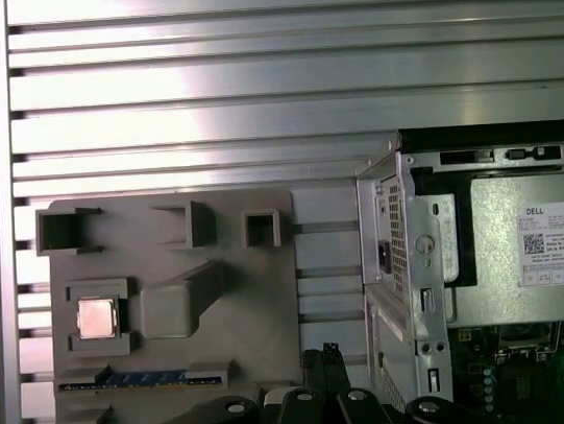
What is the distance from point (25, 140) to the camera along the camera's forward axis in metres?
0.386

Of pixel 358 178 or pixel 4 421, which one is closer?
pixel 358 178

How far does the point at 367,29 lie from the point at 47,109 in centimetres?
30.5

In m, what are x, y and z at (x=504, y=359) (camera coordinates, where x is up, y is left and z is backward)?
(-0.125, -0.188, -0.341)

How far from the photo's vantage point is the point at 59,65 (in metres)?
0.386

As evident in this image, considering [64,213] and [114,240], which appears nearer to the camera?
[64,213]

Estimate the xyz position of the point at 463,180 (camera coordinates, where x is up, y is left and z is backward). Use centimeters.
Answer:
(1.6, -8.9, -19.9)

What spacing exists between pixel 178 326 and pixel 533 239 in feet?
0.632

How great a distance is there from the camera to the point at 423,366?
0.194 m

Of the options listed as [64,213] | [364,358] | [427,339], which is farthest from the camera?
[364,358]

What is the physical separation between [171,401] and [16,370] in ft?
0.481

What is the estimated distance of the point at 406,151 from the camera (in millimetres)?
200

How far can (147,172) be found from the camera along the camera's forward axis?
380mm

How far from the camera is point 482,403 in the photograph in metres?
0.343

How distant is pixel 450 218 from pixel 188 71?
11.05 inches

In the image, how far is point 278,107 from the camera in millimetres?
374

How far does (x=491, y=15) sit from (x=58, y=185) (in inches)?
16.83

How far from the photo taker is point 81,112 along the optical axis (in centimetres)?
38.4

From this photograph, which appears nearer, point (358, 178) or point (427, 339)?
point (427, 339)

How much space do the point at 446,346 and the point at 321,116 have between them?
23.7cm

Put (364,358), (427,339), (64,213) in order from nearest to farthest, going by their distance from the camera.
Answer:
(427,339), (64,213), (364,358)

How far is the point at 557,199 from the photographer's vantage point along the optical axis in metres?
0.205

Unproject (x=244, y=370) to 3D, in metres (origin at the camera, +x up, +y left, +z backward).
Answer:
(-0.139, 0.033, -0.365)
